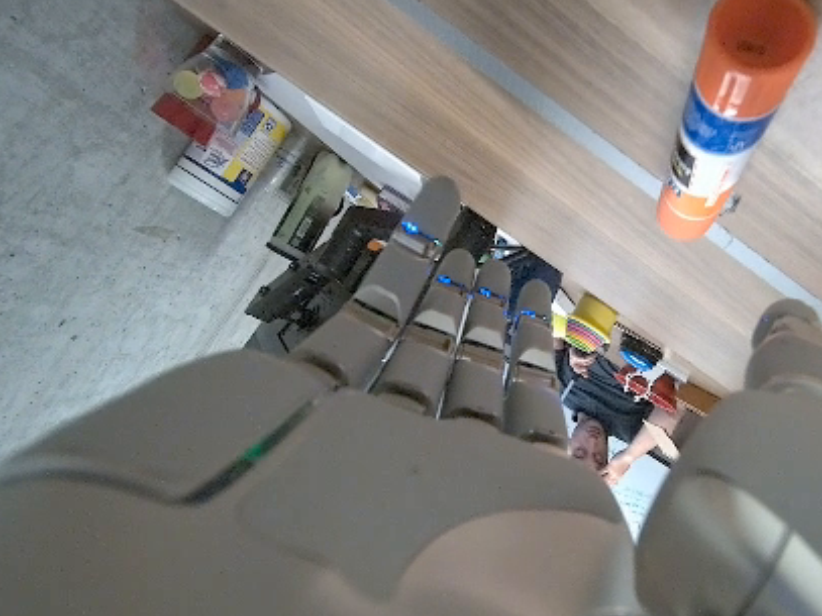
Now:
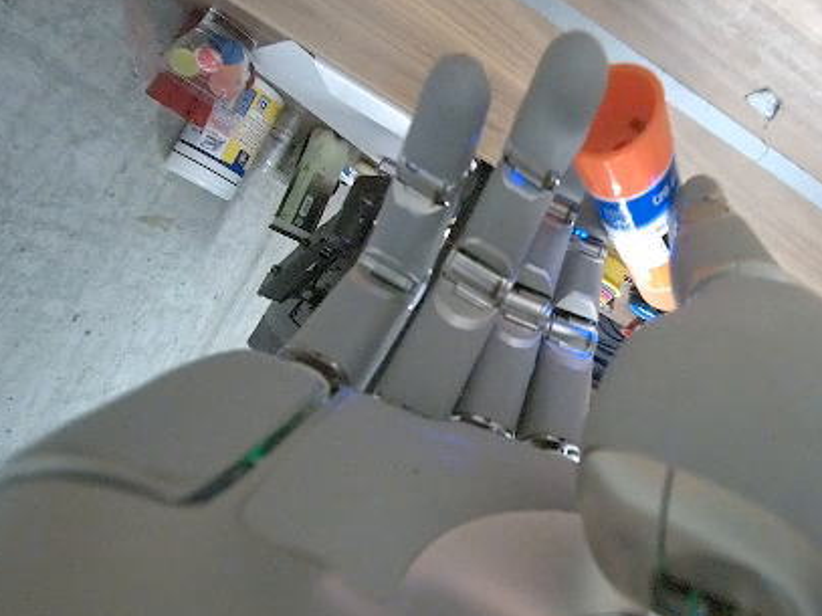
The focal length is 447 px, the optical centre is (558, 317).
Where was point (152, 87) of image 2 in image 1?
[157, 106]
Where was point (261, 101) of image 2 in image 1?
[267, 124]
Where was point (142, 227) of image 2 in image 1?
[139, 237]
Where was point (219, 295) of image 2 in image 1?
[216, 306]
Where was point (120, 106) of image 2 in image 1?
[125, 121]
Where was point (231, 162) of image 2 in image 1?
[232, 180]
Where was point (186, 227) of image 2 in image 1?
[187, 238]
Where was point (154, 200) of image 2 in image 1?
[154, 212]
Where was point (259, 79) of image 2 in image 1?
[265, 101]
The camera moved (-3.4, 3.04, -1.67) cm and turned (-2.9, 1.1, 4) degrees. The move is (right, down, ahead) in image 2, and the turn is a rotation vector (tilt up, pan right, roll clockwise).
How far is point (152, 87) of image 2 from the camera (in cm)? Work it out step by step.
Match in image 1: (157, 106)
Lens distortion: small, but non-square pixels can throw off triangulation
Estimated depth ≈ 66.0 cm
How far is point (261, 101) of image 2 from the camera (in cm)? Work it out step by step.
Match in image 1: (267, 124)
Lens distortion: small, but non-square pixels can throw off triangulation
Estimated depth ≈ 82.9 cm
